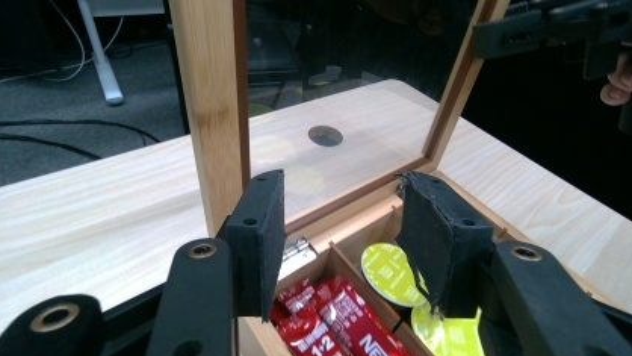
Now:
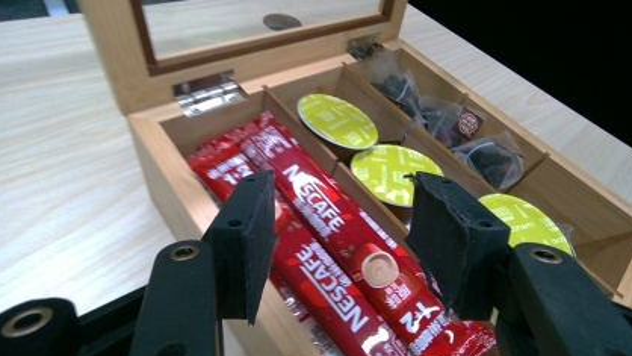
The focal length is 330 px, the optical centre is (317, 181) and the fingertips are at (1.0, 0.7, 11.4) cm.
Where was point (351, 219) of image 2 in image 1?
out of view
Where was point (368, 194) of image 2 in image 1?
out of view
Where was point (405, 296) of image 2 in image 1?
out of view
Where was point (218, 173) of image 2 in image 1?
[306, 345]
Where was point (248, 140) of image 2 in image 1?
[326, 306]
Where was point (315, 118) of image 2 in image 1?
[377, 277]
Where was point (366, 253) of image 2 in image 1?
out of view
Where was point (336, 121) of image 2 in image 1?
[395, 277]
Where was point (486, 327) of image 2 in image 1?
out of view
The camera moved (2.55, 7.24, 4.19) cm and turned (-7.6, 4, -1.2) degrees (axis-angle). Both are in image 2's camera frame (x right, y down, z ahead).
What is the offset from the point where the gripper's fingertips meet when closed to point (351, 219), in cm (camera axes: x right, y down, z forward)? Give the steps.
In image 1: out of view, so can't triangulate
Estimated depth ≈ 14.9 cm
Right of the camera = (x − centre x) × depth ÷ focal length = (351 − 317) × 14.9 ÷ 330 = 1.5 cm
Down from the camera = (y − centre y) × depth ÷ focal length = (219 − 181) × 14.9 ÷ 330 = 1.7 cm
From the fingertips = (right, down, depth) − fingertips = (1.5, 1.7, 14.9) − (1.0, 0.7, 11.4) = (0.5, 1.0, 3.5) cm
Between the fingers? no
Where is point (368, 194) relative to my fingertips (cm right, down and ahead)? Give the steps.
In image 1: out of view, so can't triangulate
Estimated depth ≈ 16.9 cm
Right of the camera = (x − centre x) × depth ÷ focal length = (368 − 317) × 16.9 ÷ 330 = 2.6 cm
Down from the camera = (y − centre y) × depth ÷ focal length = (194 − 181) × 16.9 ÷ 330 = 0.7 cm
From the fingertips = (right, down, depth) − fingertips = (2.6, 0.7, 16.9) − (1.0, 0.7, 11.4) = (1.6, 0.0, 5.5) cm
Between the fingers? no
